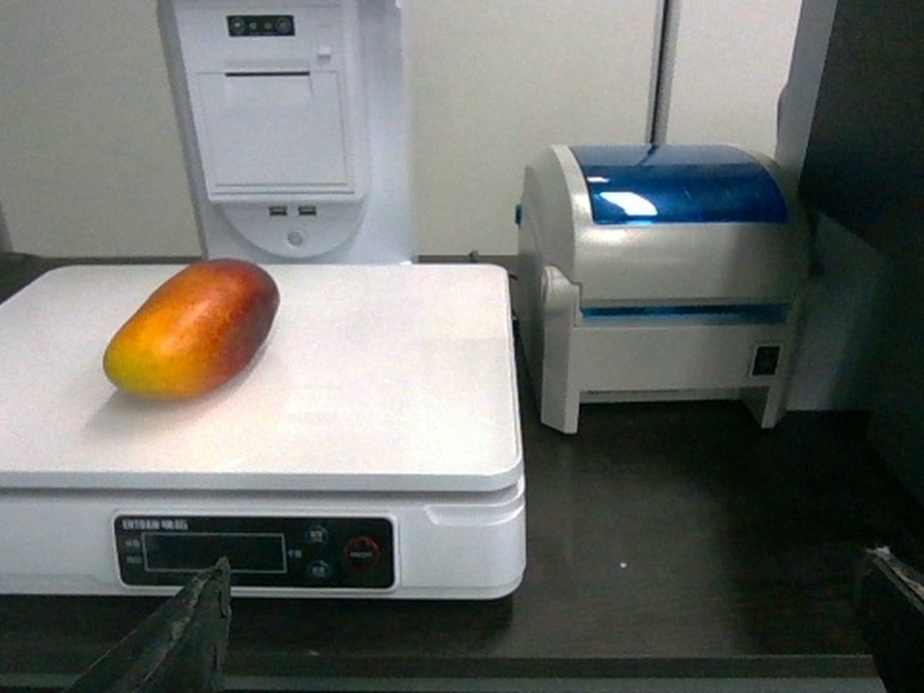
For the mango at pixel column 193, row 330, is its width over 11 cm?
No.

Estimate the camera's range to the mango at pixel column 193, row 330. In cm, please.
Roughly 38.0 cm.

